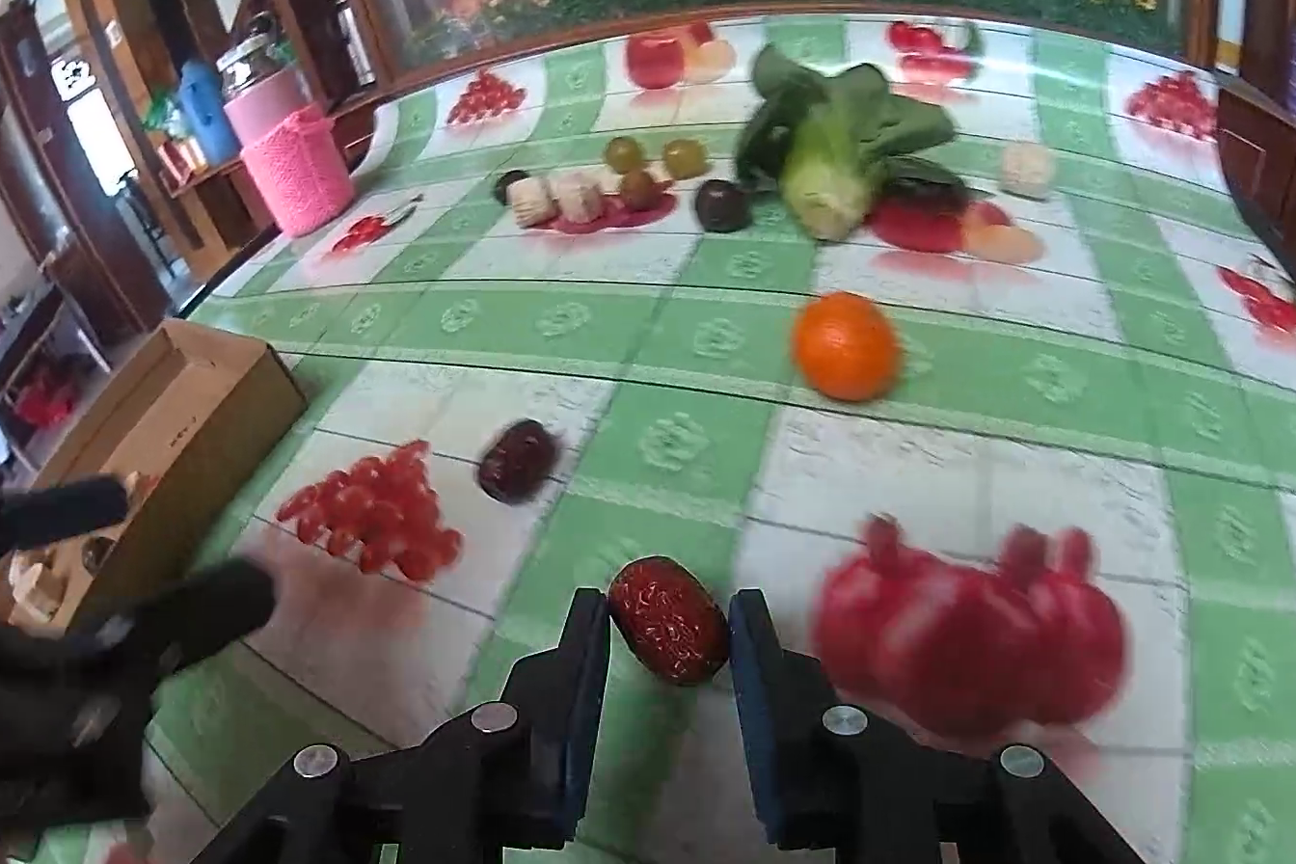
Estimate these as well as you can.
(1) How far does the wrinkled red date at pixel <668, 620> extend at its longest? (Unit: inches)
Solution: 1.1
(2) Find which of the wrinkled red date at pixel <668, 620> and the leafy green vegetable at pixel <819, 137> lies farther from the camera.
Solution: leafy green vegetable
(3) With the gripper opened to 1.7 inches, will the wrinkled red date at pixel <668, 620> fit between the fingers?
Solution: Yes
